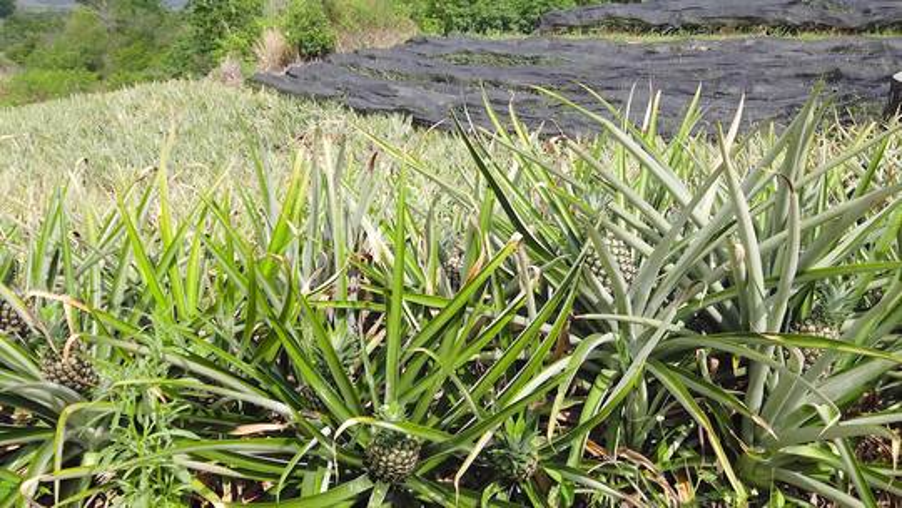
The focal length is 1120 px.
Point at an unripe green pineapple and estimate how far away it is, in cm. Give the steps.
Location: (824, 318)
Endpoints: (805, 365), (842, 286)
Apparent span = √((842 − 805)² + (365 − 286)²) = 87 px
Real span ≈ 20.0 cm
Depth = focal length × real span / apparent span = 1120 × 20.0 / 87 = 257.5 cm
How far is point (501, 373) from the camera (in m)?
2.547
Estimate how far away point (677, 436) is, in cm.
257.1
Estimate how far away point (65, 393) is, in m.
2.557
